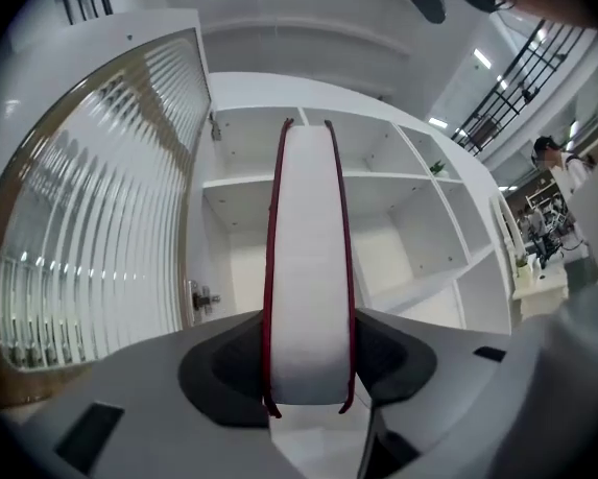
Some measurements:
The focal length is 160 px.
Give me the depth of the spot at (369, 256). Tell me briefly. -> Close to 55.8 cm.
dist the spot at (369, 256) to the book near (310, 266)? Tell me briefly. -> The distance is about 54.7 cm.
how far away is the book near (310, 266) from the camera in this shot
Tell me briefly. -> Close to 8.0 cm.
